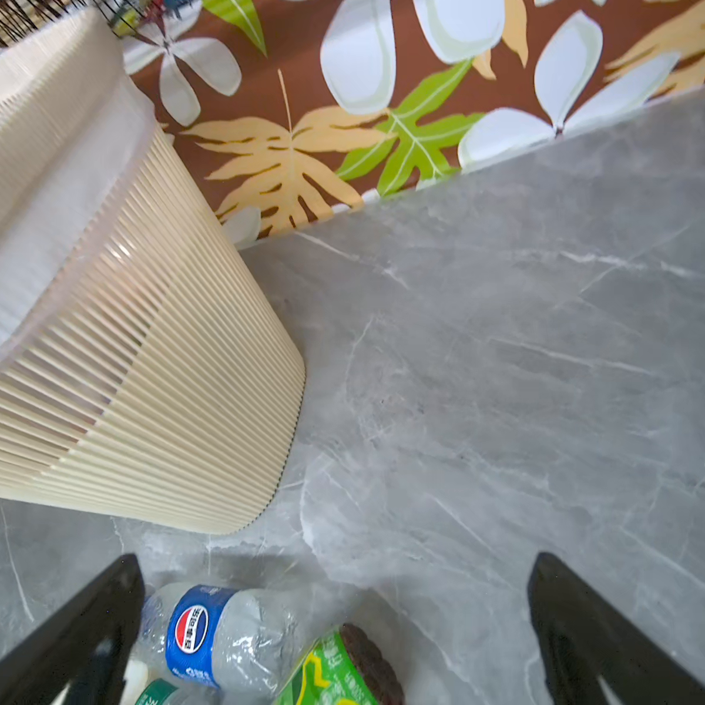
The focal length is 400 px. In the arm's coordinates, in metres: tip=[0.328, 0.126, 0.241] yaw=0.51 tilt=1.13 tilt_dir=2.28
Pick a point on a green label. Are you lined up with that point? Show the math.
Green label: at (326, 681)
Where the gripper would land if lowered vertically: (461, 627)
Gap right in the image ≈ -0.073 m
Gap up in the image ≈ -0.026 m
Image right, in the arm's axes = (cos(yaw), sin(yaw)) = (cos(0.51), sin(0.51)) = (0.873, 0.488)
Image up, in the arm's axes = (-sin(yaw), cos(yaw)) = (-0.488, 0.873)
Move = gap right · image right + gap up · image up = -0.073 · (0.873, 0.488) + (-0.026) · (-0.488, 0.873) = (-0.051, -0.058) m
Goal = tip + move = (0.328, 0.126) + (-0.051, -0.058) = (0.277, 0.068) m
Length of the move = √((-0.051)² + (-0.058)²) = 0.077 m
Lined up (within 0.02 m)? 0.077 ≥ 0.02, so no
